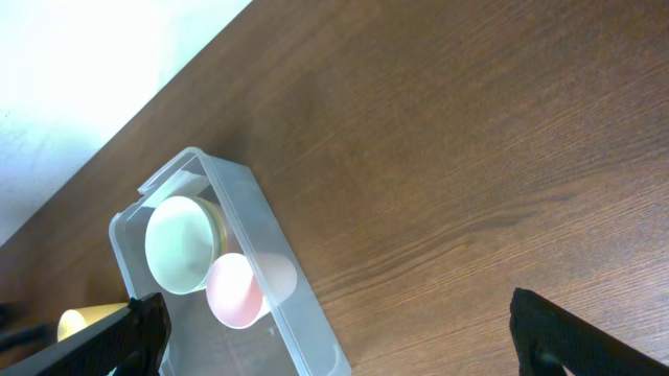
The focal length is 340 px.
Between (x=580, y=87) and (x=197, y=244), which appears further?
(x=197, y=244)

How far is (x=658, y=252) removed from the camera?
27.6 cm

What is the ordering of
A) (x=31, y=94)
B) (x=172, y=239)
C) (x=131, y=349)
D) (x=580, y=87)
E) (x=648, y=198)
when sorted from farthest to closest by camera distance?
(x=31, y=94), (x=172, y=239), (x=580, y=87), (x=648, y=198), (x=131, y=349)

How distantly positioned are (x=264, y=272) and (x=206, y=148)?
249 millimetres

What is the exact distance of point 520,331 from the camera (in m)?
0.090

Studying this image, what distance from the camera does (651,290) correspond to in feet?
0.908

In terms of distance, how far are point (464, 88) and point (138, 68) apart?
1.520 feet

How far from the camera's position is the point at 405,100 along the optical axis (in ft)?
1.238

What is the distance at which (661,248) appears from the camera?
0.276 meters

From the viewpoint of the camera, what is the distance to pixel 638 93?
0.944ft

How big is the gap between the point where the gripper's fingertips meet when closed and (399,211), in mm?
287

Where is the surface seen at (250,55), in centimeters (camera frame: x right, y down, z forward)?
(-11.5, -18.6, 48.1)

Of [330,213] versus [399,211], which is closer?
[399,211]

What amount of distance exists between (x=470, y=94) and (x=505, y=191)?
0.105 meters

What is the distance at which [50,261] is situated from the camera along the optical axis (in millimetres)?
679

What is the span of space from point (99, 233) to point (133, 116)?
0.730 ft

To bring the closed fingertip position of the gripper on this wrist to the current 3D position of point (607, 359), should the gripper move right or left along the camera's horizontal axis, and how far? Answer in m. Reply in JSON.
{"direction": "right", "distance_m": 0.051}

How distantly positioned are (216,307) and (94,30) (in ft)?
1.246

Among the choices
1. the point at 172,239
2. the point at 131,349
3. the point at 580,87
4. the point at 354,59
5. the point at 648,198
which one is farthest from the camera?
the point at 172,239

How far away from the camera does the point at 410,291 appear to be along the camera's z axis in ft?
1.187

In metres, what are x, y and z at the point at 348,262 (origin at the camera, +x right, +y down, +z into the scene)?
(0.020, 0.088, 0.395)

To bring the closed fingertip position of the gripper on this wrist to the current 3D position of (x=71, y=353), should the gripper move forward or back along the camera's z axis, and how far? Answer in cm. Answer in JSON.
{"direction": "back", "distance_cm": 3.2}

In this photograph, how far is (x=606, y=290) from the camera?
28.9cm

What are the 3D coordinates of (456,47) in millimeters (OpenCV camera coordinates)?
(132, -147, 356)

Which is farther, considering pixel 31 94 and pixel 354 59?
pixel 31 94

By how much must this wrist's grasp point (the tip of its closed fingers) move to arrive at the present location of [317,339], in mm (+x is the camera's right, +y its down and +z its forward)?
(-15, 128, 264)

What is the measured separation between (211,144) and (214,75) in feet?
0.345
